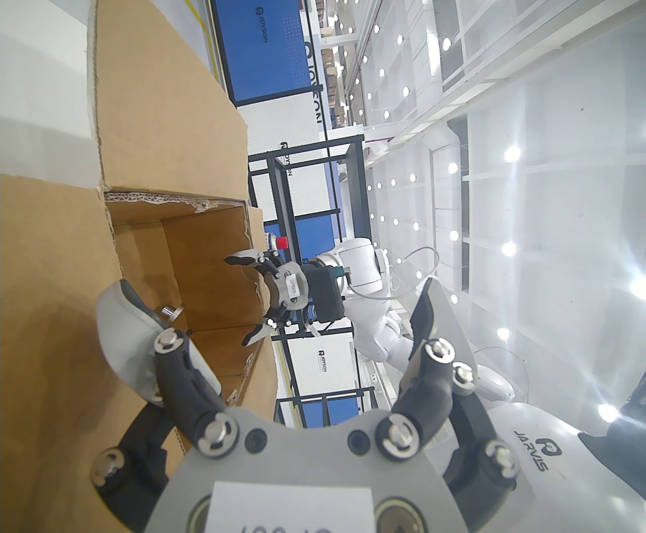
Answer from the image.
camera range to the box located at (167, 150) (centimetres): 17
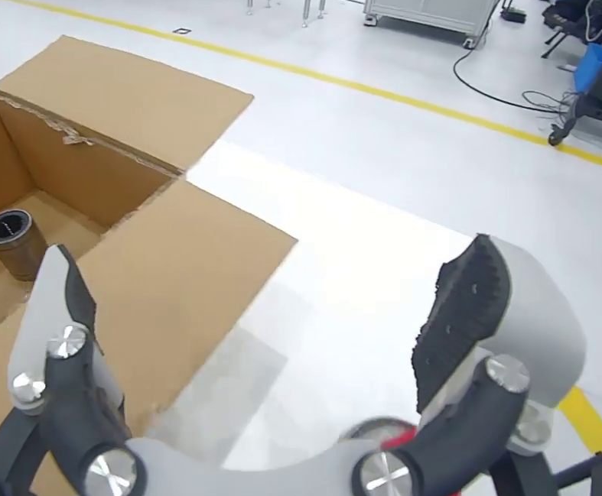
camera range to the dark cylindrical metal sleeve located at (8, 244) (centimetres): 35
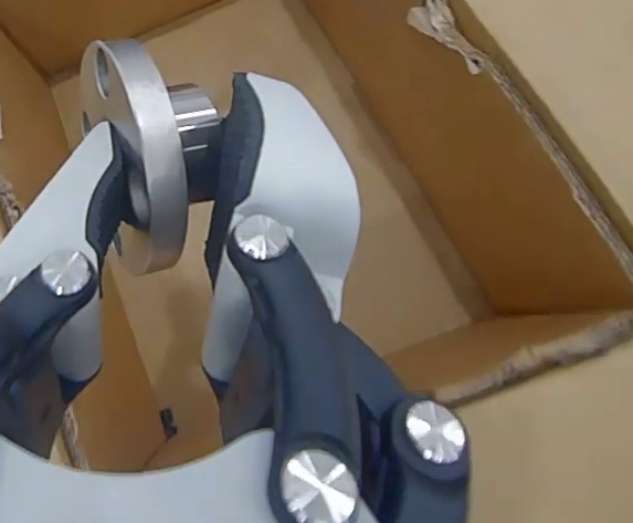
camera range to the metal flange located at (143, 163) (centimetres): 11
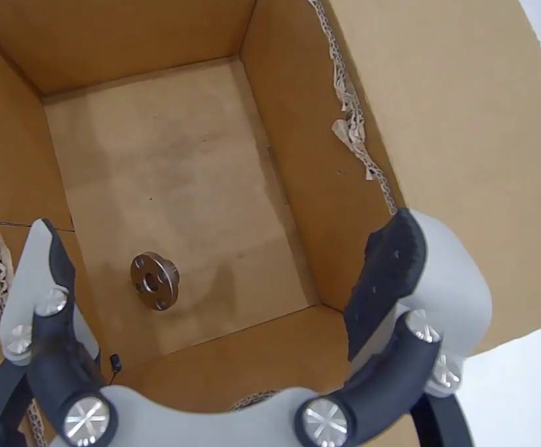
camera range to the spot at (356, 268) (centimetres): 27
